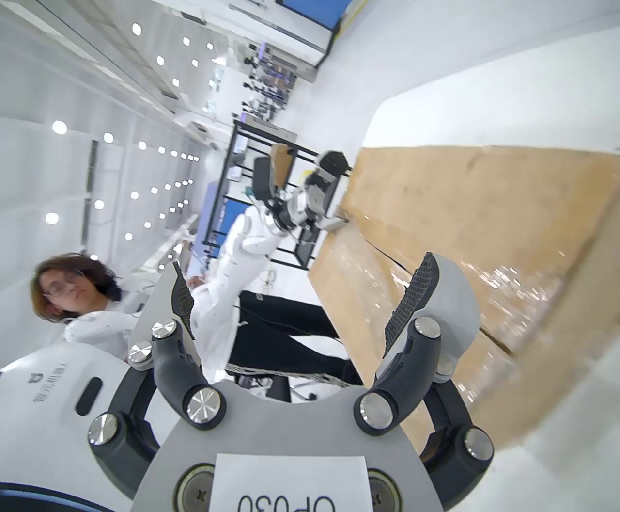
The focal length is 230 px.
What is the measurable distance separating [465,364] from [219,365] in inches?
34.32

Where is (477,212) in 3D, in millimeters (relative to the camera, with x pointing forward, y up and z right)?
(168, 25, 133)

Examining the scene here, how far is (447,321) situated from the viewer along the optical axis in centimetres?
7.5

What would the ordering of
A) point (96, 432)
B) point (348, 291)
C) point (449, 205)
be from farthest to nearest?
point (348, 291)
point (449, 205)
point (96, 432)

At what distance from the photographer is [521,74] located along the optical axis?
296 mm

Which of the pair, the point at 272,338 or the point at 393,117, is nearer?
the point at 393,117

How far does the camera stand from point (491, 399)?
13.9cm

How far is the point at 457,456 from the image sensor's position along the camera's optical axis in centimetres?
6.2

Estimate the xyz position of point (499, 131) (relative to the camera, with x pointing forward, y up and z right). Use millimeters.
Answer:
(317, 168, 292)

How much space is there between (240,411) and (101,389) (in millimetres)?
452

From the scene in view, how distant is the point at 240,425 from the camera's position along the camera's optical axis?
6.1 centimetres

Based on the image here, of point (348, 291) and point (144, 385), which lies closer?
point (144, 385)

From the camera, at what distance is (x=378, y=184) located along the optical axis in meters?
0.300

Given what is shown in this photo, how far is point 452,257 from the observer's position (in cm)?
18.0

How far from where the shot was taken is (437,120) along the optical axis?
440 millimetres

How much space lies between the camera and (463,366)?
0.526 feet

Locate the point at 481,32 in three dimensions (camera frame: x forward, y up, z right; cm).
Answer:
(110.8, 115.2, 97.8)

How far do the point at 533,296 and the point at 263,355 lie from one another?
867mm

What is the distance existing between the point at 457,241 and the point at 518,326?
0.233 ft

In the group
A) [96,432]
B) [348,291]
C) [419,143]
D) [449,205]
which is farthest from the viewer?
[419,143]

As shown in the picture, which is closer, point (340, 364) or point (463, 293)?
point (463, 293)

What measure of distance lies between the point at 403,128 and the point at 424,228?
0.443 m

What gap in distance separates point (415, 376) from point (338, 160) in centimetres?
37.8
